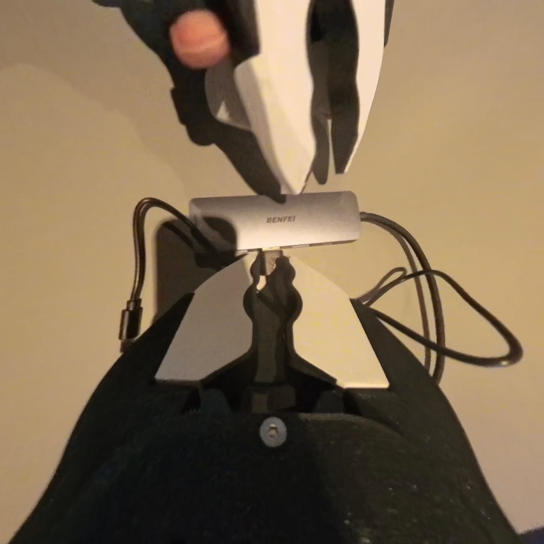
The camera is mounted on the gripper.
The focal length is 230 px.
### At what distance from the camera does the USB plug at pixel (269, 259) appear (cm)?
Depth: 14.5 centimetres.

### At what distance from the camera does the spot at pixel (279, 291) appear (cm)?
Depth: 14.9 centimetres.

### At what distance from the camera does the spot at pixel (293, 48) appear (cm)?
Depth: 8.1 centimetres.

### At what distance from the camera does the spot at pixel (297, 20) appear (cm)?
Depth: 7.8 centimetres.

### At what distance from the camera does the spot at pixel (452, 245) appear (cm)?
Depth: 17.5 centimetres.

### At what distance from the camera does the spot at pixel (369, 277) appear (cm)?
Depth: 16.1 centimetres.

